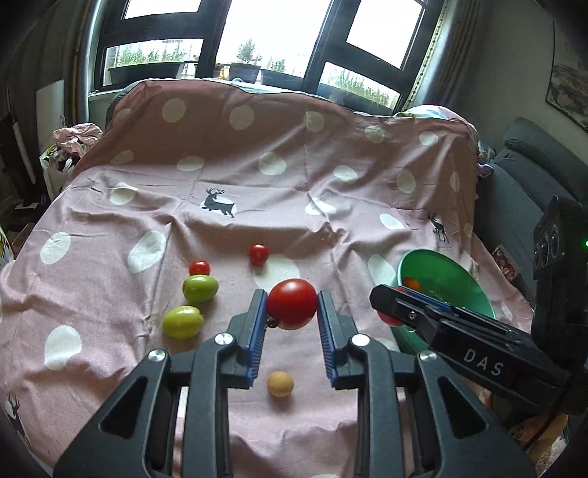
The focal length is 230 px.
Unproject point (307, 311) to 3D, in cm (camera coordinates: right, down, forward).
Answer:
(0.6, 3.5, 10.8)

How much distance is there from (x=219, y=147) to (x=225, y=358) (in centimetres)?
53.4

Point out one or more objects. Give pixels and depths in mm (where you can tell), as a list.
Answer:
- large red tomato (291, 311): 105 mm
- grey sofa (529, 176)
- pink spotted cloth (220, 205): 390 mm
- bowl (441, 272): 331 mm
- small tan fruit (280, 384): 181 mm

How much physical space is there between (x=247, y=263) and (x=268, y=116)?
16.35 inches

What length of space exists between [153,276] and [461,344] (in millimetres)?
274

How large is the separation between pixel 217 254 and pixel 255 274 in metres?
0.062

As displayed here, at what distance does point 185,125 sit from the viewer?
1.536ft

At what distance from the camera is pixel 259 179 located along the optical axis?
47.5 cm

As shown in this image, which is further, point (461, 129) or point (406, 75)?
point (406, 75)

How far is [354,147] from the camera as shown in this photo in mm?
594

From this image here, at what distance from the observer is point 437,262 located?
327 mm

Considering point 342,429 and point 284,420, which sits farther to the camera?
point 284,420

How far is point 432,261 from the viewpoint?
32.7 centimetres

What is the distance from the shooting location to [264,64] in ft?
3.165

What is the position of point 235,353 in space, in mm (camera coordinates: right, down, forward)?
(-22, 41, 73)

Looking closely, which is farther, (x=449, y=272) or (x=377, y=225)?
(x=377, y=225)

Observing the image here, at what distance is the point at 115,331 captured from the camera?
17.3 centimetres

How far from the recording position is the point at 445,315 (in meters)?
0.096
